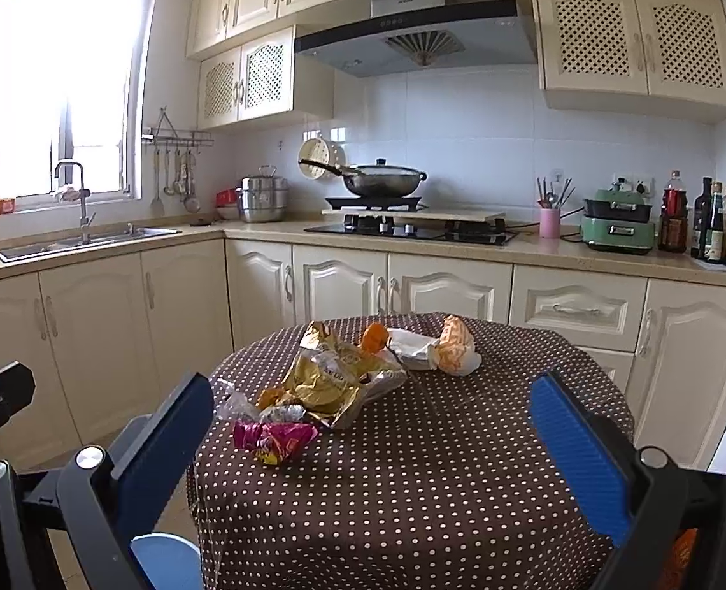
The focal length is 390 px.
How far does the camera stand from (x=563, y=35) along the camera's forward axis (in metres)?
1.005

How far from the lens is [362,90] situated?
177.7 centimetres

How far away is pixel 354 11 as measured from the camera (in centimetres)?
138.3

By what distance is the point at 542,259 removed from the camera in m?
1.024

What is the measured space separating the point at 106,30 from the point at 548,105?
2.268 meters

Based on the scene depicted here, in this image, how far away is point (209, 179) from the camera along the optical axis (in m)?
2.138

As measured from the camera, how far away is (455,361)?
0.517m

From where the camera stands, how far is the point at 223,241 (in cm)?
167.1

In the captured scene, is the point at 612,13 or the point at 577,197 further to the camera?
the point at 577,197

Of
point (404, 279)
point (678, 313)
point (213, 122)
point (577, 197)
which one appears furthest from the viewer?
point (213, 122)

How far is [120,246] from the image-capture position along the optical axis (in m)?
1.230

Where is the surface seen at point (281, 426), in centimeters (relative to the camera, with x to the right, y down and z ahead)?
(-7.9, 12.9, 36.4)

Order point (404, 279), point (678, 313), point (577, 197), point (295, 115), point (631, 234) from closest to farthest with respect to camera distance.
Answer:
point (678, 313) → point (631, 234) → point (404, 279) → point (577, 197) → point (295, 115)

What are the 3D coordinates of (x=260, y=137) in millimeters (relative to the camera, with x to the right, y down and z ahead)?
(-608, -915, 2134)

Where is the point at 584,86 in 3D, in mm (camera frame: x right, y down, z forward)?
(745, -684, 1029)

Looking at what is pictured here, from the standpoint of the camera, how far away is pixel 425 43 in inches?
49.66

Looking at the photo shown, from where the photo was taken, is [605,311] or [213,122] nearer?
[605,311]

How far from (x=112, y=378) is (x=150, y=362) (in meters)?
0.188

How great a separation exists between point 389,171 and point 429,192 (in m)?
0.321

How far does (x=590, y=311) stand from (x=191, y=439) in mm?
1123

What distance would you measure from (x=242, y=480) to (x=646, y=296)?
1069 millimetres

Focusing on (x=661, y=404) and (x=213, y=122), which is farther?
(x=213, y=122)

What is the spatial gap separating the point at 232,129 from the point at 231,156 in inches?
9.18
